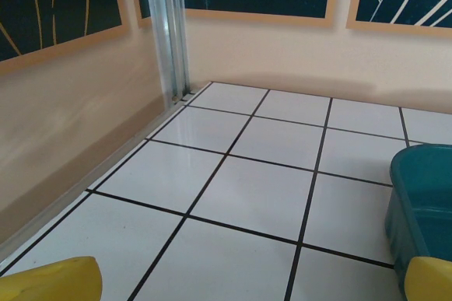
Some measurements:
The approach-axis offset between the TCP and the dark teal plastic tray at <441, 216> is 146 mm.
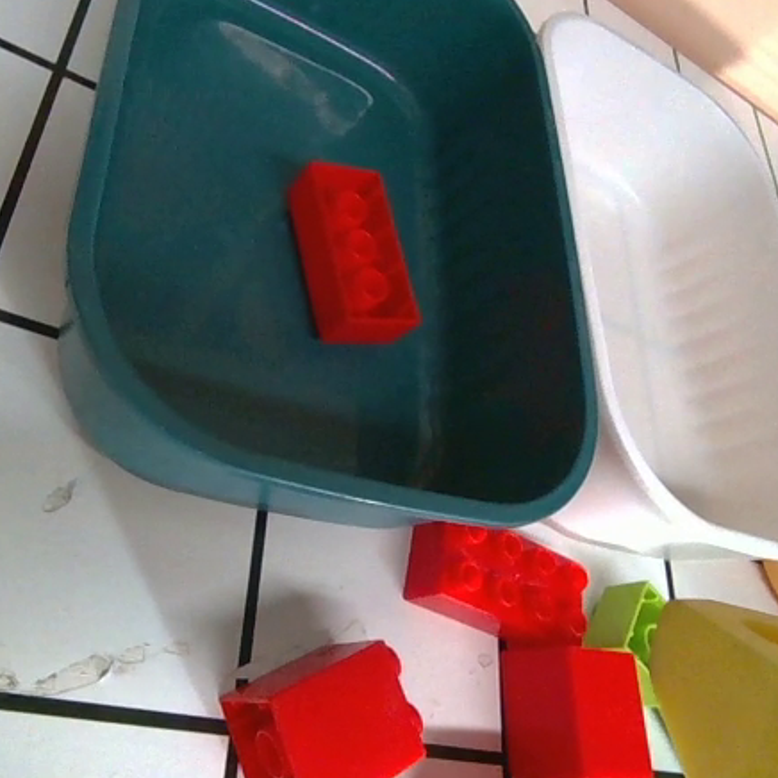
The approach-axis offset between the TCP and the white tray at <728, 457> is 216 mm.
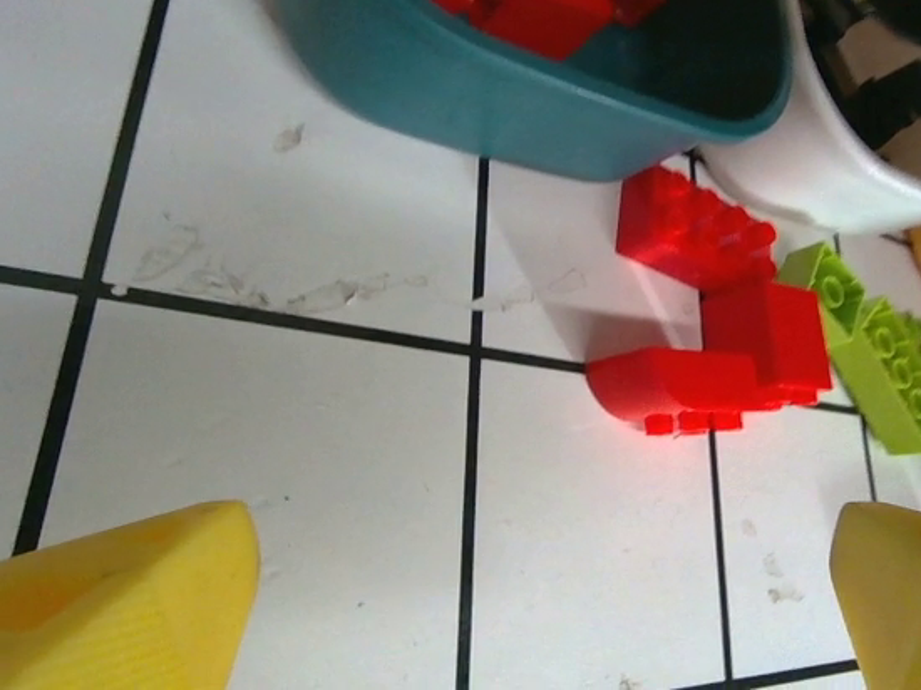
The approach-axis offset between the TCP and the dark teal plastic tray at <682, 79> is 191 mm.
